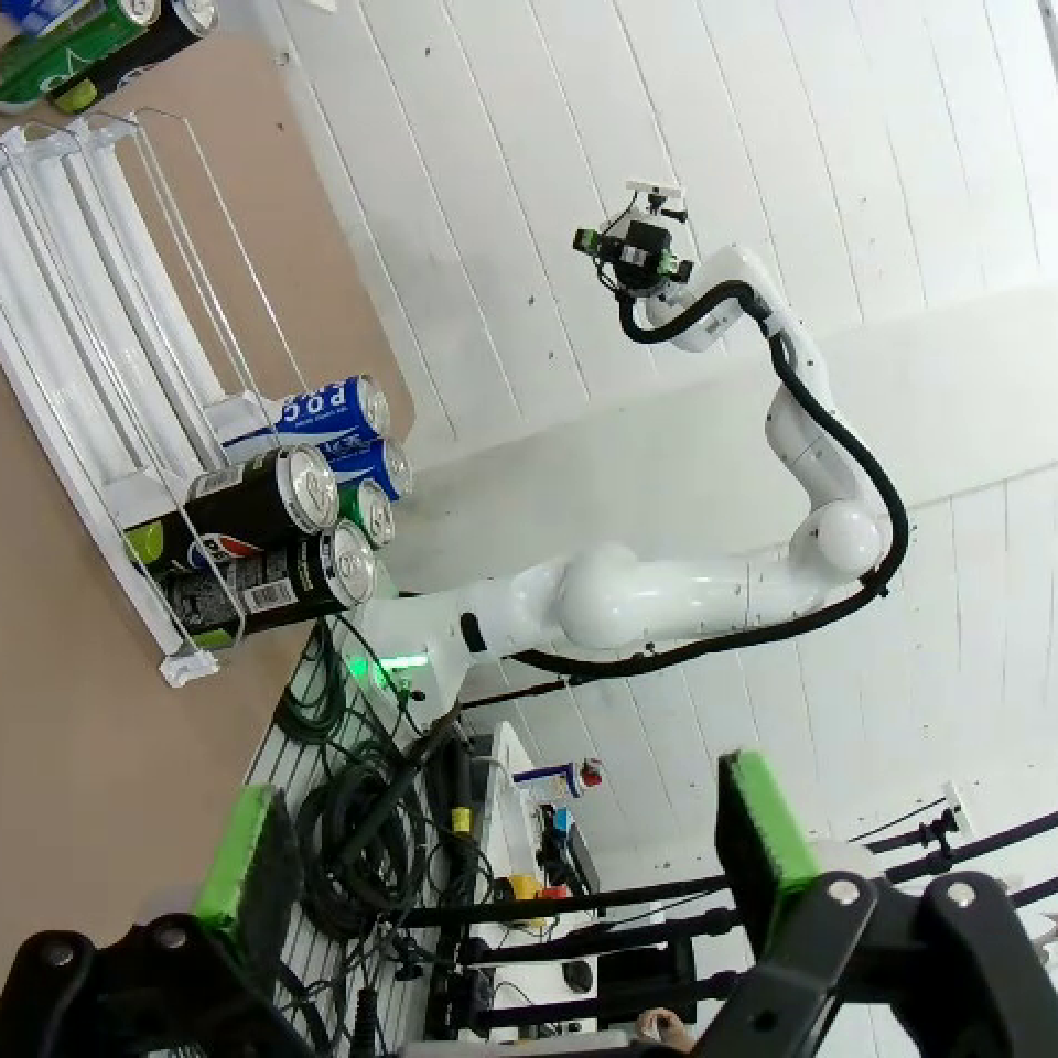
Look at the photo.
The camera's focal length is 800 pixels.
[request] Would the blue can at pixel (382, 461) need a longer hook than the green can at pixel (25, 67) to pull it in to the camera?
[reply] Yes.
[request] Sorting the green can at pixel (25, 67) and the Pepsi can at pixel (245, 508) by pixel row counted from the top, largest first, which ends up first in the list: the Pepsi can at pixel (245, 508) or the green can at pixel (25, 67)?
[reply] The Pepsi can.
[request] If this shot were displayed mirrored, like a selfie preview, is the green can at pixel (25, 67) on the left or right of the Pepsi can at pixel (245, 508)?
[reply] Right.
